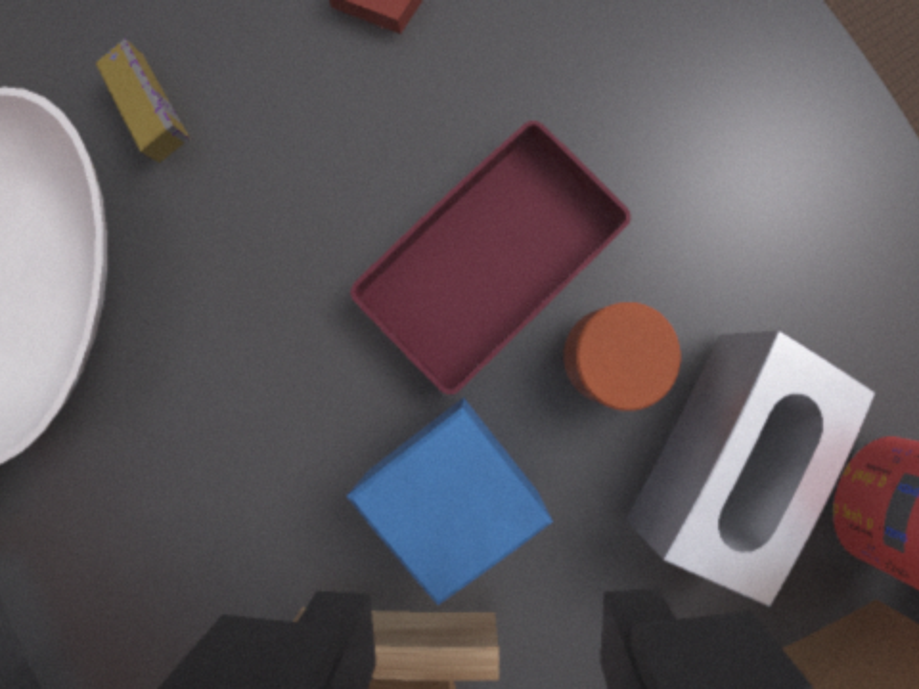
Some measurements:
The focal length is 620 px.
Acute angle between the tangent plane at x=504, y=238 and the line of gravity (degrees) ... 90
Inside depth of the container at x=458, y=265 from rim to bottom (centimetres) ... 1.4
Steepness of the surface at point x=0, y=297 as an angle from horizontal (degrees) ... 0
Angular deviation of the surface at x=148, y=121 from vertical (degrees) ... 90
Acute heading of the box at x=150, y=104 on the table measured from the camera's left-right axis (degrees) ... 55
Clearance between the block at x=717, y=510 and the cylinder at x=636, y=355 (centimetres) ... 1.7
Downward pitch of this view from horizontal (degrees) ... 89
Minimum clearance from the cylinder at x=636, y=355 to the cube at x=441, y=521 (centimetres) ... 3.3
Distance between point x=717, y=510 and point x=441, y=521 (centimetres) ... 8.2
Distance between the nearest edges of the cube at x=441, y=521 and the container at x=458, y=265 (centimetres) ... 0.3
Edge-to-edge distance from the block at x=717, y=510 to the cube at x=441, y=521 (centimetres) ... 3.5
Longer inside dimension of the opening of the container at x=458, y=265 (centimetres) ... 8.5
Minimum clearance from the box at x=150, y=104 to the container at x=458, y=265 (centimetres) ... 9.4
